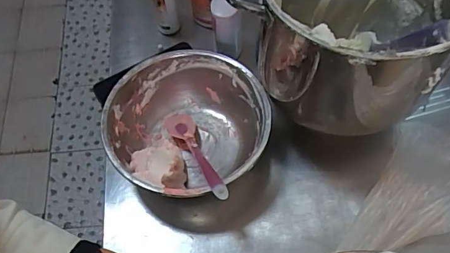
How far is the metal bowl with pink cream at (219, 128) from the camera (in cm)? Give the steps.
Edges: (101, 127), (272, 127)
Real span ≈ 23.4 cm
Span in the image = 272 − 101 = 171 px
Focal length ≈ 400 px
Depth = focal length × real span / span in the image = 400 × 23.4 / 171 = 54.7 cm
